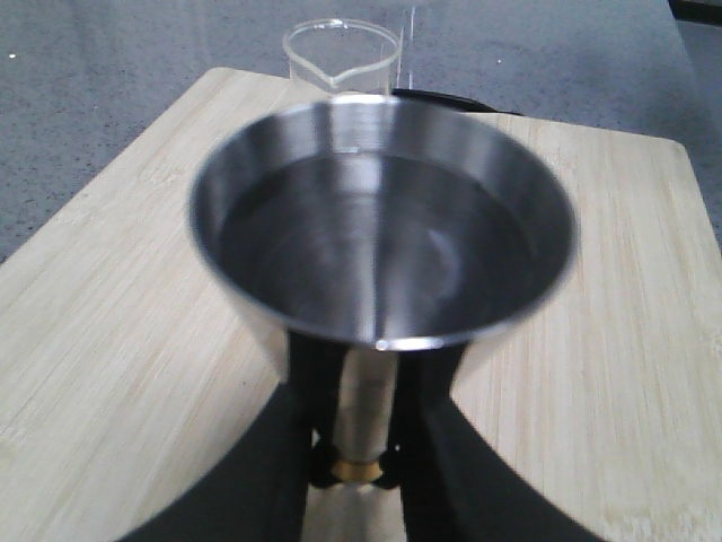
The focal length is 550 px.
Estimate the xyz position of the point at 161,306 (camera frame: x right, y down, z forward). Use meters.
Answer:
(-0.072, 0.021, 0.201)

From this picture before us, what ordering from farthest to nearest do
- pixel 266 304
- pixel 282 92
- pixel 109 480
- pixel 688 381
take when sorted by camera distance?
1. pixel 282 92
2. pixel 688 381
3. pixel 109 480
4. pixel 266 304

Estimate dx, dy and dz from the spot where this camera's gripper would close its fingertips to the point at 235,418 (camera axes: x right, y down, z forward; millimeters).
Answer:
(-38, 19, 55)

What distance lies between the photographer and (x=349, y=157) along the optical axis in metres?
0.11

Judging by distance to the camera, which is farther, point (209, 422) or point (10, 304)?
point (10, 304)

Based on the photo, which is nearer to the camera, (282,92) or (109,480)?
(109,480)

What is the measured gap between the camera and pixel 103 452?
0.16 metres

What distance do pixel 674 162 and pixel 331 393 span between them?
27.7cm

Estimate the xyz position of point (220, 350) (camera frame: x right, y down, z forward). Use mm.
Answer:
(-48, 35, 189)

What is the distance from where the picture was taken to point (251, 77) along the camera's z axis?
1.096ft

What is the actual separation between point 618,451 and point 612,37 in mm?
388

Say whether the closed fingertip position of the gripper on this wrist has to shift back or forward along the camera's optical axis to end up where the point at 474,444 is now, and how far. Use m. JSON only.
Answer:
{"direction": "back", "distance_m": 0.033}

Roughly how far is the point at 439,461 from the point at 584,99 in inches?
13.73

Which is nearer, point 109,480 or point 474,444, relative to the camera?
point 474,444

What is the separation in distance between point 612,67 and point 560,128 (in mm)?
144

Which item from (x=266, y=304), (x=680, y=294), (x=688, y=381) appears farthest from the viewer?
(x=680, y=294)

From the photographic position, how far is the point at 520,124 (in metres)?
0.31

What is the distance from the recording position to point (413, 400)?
0.259 feet

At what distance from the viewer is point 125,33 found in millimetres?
411

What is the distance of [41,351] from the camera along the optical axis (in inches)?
7.24

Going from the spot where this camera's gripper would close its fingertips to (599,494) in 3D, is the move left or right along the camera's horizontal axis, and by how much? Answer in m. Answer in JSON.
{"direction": "right", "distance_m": 0.068}

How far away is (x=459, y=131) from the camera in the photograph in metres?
0.10

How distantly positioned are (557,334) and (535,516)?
0.14 meters

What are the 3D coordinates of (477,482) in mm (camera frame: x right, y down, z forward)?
(15, 31, 74)

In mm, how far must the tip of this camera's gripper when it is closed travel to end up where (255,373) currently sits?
76

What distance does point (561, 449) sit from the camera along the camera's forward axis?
168 mm

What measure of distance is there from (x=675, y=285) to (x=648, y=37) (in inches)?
12.60
